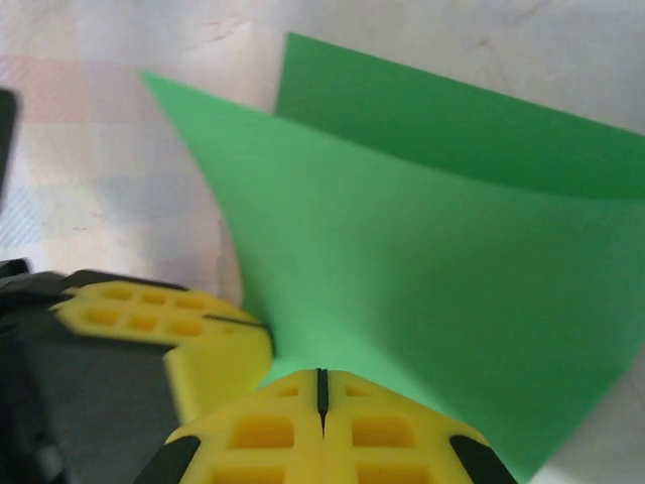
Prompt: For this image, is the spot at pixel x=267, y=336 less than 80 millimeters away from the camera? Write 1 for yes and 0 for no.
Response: 0

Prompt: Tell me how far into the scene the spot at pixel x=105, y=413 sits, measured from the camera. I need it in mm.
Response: 107 millimeters.

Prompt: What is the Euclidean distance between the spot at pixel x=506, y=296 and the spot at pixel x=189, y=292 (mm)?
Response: 110 millimeters.

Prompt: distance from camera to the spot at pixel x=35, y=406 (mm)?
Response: 103 millimeters.

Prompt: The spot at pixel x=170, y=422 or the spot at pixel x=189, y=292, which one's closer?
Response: The spot at pixel x=170, y=422.

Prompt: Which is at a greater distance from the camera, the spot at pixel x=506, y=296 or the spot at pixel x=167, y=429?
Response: The spot at pixel x=167, y=429.

